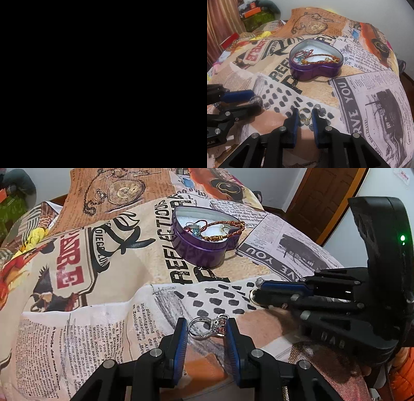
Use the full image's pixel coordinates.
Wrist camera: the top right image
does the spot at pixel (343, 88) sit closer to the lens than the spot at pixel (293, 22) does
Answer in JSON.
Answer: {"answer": true}
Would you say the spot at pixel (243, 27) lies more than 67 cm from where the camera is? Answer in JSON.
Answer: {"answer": true}
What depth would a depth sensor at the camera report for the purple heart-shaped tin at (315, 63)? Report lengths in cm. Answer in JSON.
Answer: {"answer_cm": 13.6}
